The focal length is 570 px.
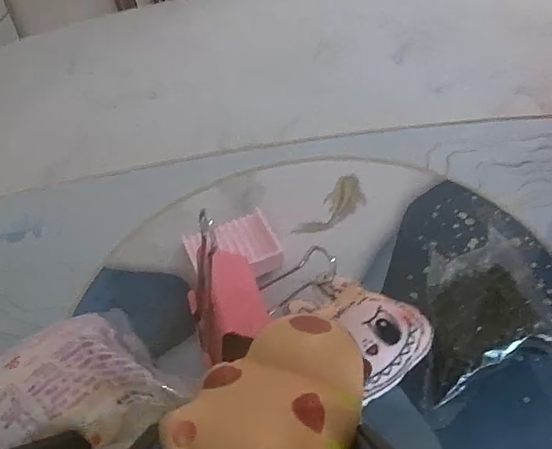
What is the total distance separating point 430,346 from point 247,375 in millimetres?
104

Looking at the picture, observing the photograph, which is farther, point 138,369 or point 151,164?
point 151,164

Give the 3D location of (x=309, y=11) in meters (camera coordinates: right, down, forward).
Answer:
(0.031, -0.199, 0.502)

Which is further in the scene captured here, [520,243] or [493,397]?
[520,243]

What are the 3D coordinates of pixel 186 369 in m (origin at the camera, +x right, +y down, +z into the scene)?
(-0.039, 0.063, 0.240)

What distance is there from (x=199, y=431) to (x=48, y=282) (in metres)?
0.21

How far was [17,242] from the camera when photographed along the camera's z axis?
32.1cm

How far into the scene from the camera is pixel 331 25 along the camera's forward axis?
18.69 inches

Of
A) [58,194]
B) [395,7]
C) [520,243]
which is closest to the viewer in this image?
[520,243]

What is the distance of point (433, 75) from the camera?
39.5 centimetres

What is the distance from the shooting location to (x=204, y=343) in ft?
0.79

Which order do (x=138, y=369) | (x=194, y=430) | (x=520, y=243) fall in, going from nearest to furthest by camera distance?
1. (x=194, y=430)
2. (x=138, y=369)
3. (x=520, y=243)

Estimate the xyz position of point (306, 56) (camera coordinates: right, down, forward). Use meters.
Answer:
(0.024, -0.134, 0.435)

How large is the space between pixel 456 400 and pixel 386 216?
112mm

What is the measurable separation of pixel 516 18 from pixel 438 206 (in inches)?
11.04

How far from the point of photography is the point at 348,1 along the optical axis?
20.06 inches

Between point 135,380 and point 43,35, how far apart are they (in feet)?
1.69

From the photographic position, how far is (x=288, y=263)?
0.912 ft

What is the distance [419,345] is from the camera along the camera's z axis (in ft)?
0.68

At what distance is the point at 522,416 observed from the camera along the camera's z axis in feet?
0.66

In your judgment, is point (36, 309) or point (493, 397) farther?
point (36, 309)

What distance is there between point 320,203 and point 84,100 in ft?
0.79

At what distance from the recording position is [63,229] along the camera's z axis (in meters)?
0.32
